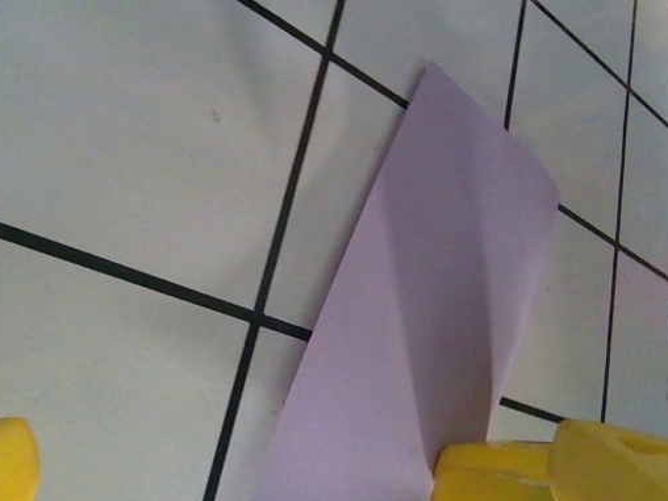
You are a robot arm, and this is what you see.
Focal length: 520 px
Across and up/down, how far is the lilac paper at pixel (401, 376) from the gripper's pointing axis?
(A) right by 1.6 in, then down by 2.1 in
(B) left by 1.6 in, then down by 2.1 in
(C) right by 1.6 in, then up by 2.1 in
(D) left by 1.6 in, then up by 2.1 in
(A) right by 1.6 in, then down by 2.1 in
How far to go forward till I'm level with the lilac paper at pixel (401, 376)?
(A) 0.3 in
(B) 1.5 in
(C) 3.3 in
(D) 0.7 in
(C) 3.3 in
